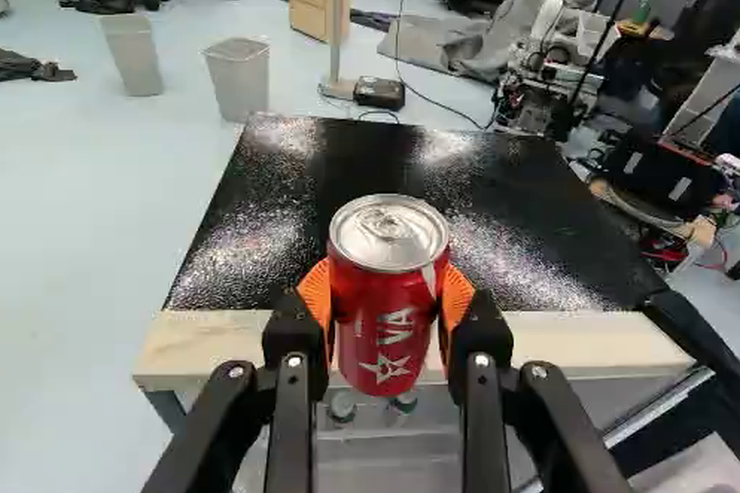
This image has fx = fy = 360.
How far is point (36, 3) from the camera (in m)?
3.091
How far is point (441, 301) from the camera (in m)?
0.176
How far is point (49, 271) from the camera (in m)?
1.156
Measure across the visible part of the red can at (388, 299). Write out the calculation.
Real span ≈ 12.2 cm
Opposite edges: (388, 194), (388, 395)
Span in pixels = 395 - 194 = 201 px
